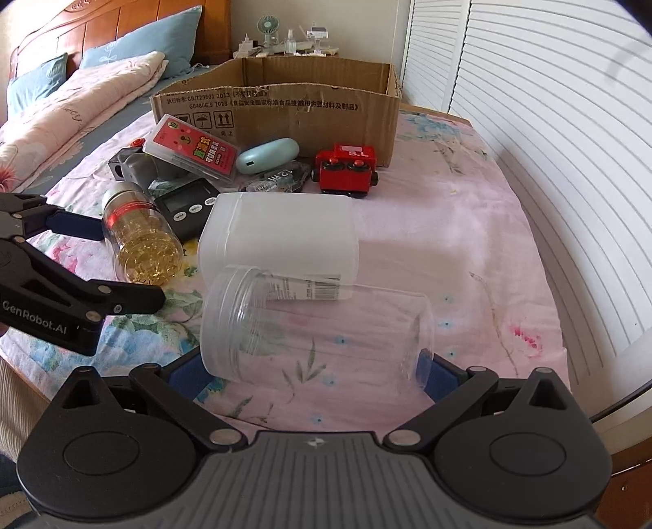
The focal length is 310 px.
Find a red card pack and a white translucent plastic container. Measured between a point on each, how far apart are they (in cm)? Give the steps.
Red card pack: pixel (175, 142), depth ≈ 22.5 cm
White translucent plastic container: pixel (284, 234), depth ≈ 15.4 cm
Offset across the image ≈ 14.3 cm
Depth offset = 22.5 − 15.4 = 7.1 cm
Total distance = √(offset across the image² + depth offset²) = √(14.3² + 7.1²) = 16.0 cm
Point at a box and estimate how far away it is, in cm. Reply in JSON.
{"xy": [320, 101], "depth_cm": 23.3}
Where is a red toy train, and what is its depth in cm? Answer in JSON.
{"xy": [345, 169], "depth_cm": 23.0}
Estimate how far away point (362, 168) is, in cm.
22.9
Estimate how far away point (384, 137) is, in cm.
24.9
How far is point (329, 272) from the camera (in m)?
0.153
